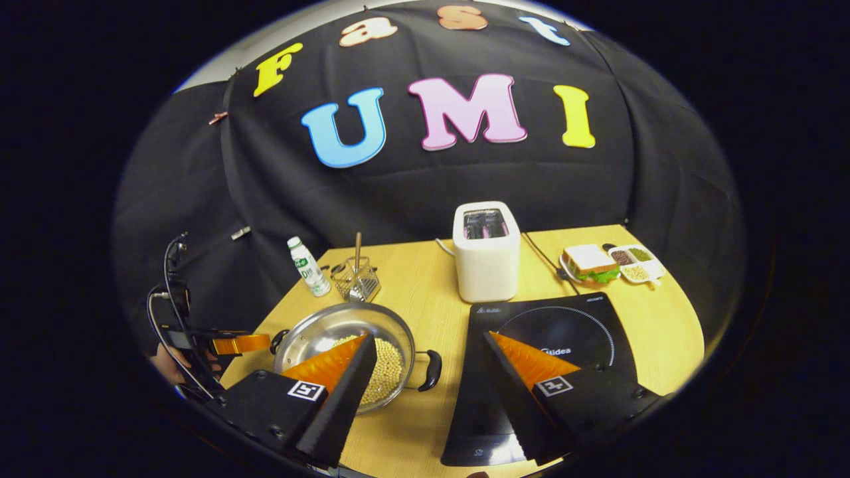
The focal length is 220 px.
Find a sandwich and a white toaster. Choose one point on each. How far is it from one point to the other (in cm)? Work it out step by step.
Sandwich: at (590, 262), depth: about 39.5 cm
White toaster: at (487, 251), depth: about 37.6 cm
Difference across the image: about 27.5 cm
Depth difference = 39.5 - 37.6 = 1.9 cm
Distance = sqrt(difference across the image^2 + depth difference^2) = sqrt(27.5^2 + 1.9^2) = 27.6 cm
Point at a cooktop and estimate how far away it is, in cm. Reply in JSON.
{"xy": [552, 338], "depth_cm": 26.2}
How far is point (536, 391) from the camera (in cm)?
6.2
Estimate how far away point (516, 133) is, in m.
0.615
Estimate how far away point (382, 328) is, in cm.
38.3
